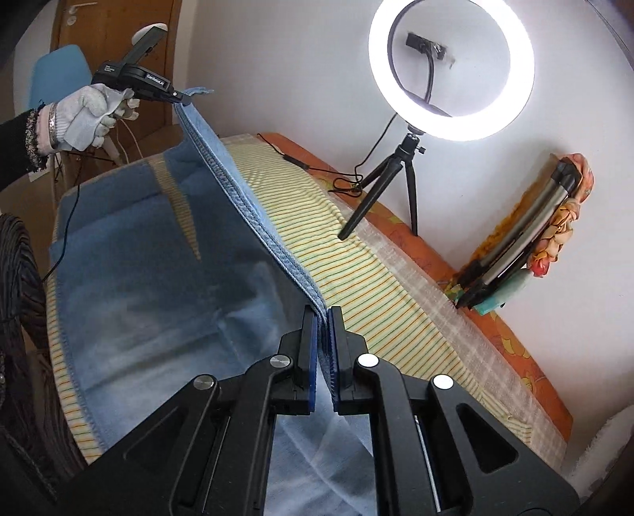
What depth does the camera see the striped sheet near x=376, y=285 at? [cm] 34.9 centimeters
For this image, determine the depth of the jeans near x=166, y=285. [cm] 25.8 centimeters
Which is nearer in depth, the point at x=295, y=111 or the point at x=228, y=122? The point at x=295, y=111
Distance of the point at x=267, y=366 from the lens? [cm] 7.2 centimeters
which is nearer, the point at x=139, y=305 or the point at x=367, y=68 The point at x=139, y=305
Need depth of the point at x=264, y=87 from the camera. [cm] 63.8 centimeters
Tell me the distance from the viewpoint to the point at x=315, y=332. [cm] 9.9 centimeters
